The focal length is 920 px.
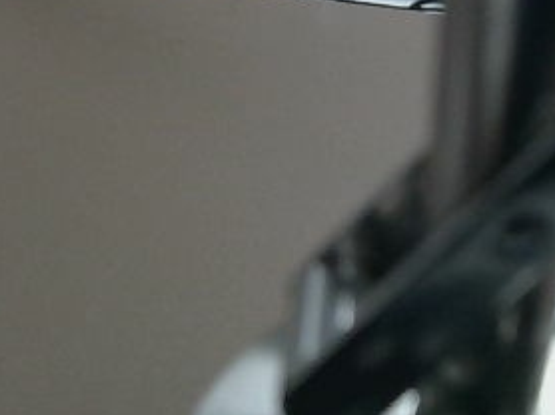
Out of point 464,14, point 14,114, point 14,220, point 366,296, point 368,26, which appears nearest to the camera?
point 464,14

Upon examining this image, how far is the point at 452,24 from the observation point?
0.414 feet

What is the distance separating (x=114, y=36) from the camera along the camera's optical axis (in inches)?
22.57

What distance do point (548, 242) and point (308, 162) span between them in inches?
13.96

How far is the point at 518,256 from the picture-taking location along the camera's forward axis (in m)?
0.128

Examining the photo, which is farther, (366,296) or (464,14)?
(366,296)

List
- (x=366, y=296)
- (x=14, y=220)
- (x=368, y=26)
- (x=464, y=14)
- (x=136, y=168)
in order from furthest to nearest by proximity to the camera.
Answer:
(x=368, y=26), (x=136, y=168), (x=14, y=220), (x=366, y=296), (x=464, y=14)

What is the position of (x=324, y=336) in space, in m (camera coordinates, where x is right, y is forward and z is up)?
(0.008, 0.150, -0.021)

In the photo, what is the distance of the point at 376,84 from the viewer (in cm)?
54.2

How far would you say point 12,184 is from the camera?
457mm

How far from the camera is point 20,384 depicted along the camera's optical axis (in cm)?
35.9

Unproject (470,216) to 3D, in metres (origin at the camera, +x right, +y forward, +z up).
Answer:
(0.027, 0.128, -0.001)

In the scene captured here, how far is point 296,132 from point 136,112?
0.087m

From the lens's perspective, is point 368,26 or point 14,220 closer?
point 14,220

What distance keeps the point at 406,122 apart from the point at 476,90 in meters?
0.392

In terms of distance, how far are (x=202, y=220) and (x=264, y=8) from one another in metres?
0.219

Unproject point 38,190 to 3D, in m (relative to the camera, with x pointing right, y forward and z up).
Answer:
(-0.114, 0.454, 0.008)

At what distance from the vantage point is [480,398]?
0.153m

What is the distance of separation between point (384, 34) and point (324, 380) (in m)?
0.468

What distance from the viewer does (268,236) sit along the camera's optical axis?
0.432 m

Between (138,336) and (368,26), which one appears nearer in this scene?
(138,336)

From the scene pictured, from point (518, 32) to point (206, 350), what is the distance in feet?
0.904

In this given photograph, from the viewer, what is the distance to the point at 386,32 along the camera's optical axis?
0.593 meters
